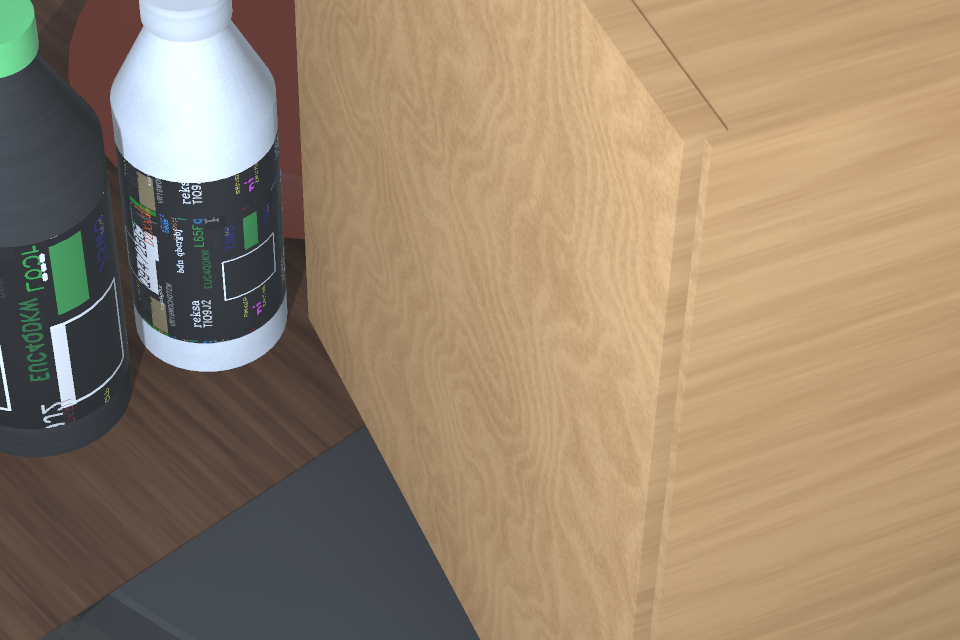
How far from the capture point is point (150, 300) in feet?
2.969

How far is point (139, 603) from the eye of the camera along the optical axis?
85.1 centimetres

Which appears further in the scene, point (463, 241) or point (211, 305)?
point (211, 305)

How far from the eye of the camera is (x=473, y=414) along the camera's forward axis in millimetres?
775

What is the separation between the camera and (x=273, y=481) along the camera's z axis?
88.7cm

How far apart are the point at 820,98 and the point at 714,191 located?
0.032 meters

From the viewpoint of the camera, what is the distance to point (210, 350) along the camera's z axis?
914 millimetres

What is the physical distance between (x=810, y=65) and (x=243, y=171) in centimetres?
31.9

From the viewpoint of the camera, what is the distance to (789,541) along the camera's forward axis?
684 millimetres

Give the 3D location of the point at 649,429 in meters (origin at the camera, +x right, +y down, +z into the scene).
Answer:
(0.042, 0.027, 0.633)

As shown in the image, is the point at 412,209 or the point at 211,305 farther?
the point at 211,305

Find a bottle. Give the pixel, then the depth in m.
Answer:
[200, 187], 0.856 m

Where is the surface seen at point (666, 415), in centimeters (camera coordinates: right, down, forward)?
(4.6, 2.3, 62.8)

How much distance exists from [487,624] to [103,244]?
0.178 metres

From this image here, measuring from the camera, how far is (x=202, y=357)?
36.07 inches

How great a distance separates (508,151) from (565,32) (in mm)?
70

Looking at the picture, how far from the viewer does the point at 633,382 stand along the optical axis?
63.4 cm
